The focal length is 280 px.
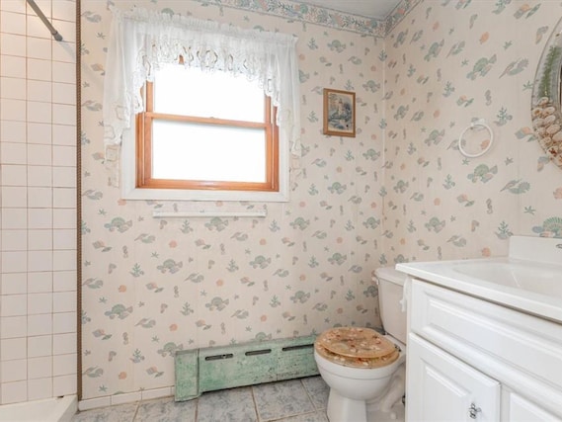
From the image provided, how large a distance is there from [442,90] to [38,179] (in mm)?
2160

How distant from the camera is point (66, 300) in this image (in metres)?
1.49

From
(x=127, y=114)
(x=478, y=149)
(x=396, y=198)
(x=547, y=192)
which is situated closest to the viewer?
(x=547, y=192)

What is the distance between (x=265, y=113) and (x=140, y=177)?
85cm

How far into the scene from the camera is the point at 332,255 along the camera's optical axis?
1.86 meters

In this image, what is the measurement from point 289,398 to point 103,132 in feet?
5.90

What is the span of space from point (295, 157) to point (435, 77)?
0.89 meters

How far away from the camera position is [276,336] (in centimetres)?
177

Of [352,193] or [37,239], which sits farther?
[352,193]

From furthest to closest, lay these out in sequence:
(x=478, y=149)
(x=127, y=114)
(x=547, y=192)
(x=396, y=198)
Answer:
(x=396, y=198), (x=127, y=114), (x=478, y=149), (x=547, y=192)

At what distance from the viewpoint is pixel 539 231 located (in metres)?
1.06

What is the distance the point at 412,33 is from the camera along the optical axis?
1.69m

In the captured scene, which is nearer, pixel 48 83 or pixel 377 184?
pixel 48 83

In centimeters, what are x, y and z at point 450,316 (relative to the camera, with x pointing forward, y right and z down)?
(80, 49, 31)

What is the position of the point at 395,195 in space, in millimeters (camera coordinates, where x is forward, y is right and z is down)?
(1831, 757, -105)

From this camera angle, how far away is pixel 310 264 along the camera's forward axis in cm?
183

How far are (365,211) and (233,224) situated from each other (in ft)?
2.97

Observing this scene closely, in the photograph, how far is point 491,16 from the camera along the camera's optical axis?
1233mm

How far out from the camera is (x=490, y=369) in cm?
69

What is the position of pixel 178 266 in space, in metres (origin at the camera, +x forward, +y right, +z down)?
(1.63, -0.59, 0.32)

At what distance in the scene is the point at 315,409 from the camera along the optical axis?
1.49 metres

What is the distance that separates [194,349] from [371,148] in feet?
5.59
